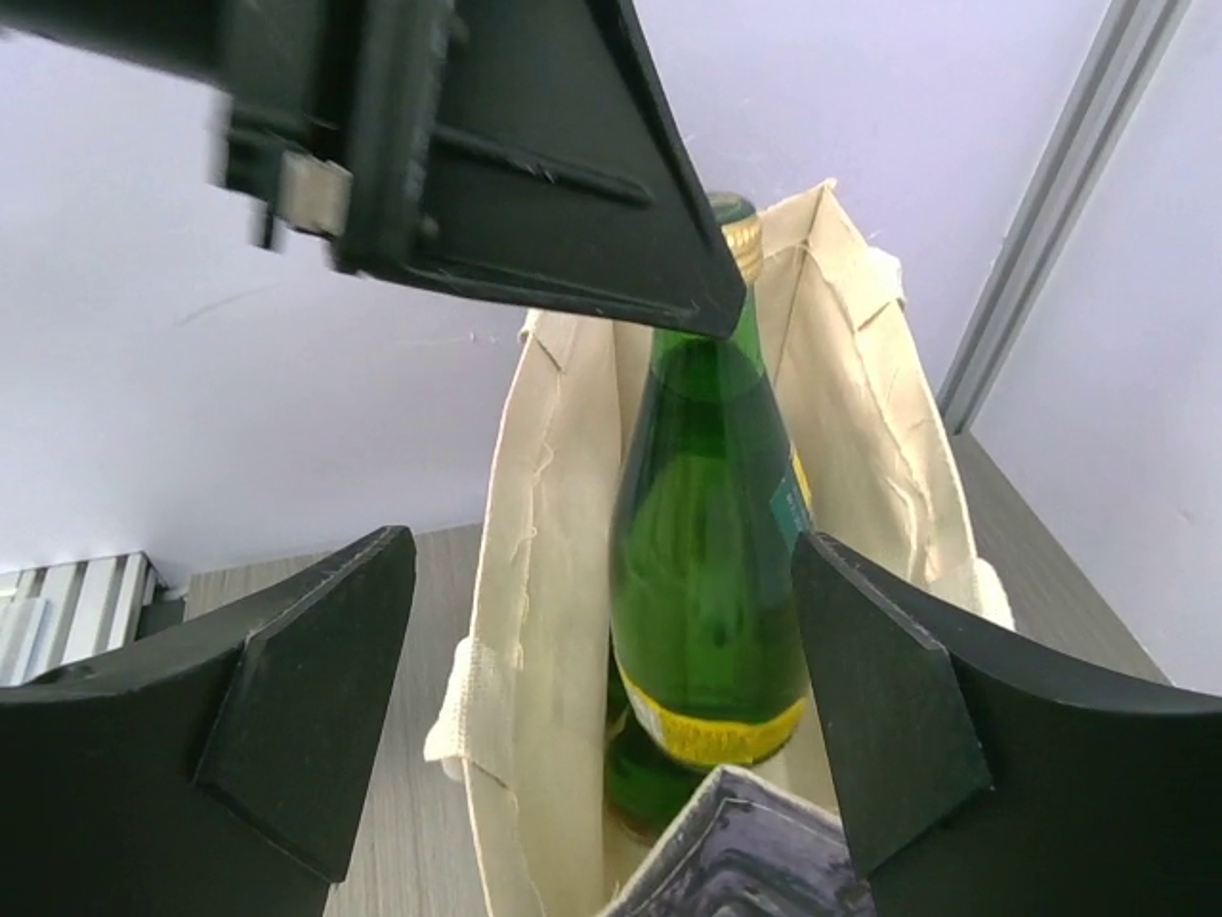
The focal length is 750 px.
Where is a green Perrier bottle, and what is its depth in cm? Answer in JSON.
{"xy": [715, 501], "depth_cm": 18.5}
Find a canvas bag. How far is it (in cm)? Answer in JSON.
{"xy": [516, 734], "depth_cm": 23.7}
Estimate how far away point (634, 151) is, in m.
0.135
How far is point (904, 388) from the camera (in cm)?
31.4
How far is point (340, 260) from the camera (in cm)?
10.9
